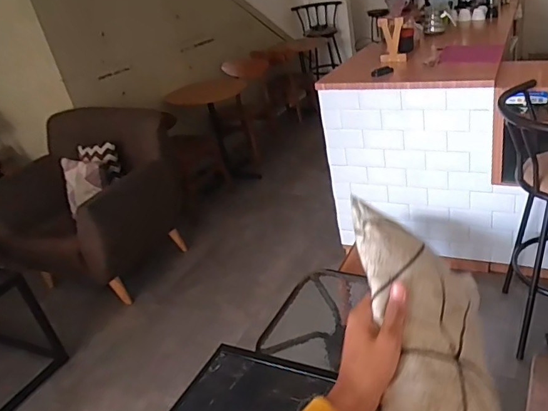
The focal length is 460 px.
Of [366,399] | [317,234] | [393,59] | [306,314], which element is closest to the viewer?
[366,399]

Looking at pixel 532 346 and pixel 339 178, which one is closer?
pixel 532 346

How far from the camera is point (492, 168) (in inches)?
72.80

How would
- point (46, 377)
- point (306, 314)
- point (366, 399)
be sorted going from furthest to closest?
point (46, 377)
point (306, 314)
point (366, 399)

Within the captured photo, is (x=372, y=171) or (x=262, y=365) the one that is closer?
(x=262, y=365)

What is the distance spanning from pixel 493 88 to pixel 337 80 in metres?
0.70

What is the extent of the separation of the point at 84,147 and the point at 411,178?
1661 millimetres

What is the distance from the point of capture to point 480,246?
2056mm

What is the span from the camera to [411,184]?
6.811ft

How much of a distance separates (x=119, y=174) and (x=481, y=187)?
186.0cm

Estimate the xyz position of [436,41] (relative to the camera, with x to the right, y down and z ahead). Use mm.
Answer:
(964, -977, 2532)

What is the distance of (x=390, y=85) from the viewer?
73.73 inches

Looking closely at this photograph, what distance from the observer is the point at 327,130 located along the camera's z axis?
6.928ft

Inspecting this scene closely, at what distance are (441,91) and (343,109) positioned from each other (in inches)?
17.75

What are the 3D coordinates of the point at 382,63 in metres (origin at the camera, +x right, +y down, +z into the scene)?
(0.530, -0.687, 2.109)

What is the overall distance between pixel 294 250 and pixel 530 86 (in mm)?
1477

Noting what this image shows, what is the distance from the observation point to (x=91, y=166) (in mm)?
2511

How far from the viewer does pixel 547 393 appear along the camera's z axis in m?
0.94

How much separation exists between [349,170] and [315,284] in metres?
0.74

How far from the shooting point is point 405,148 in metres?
2.01

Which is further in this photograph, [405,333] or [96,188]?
[96,188]

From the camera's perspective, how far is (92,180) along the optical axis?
8.290ft

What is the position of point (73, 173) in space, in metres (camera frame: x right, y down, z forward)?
(-0.989, -0.172, 2.513)
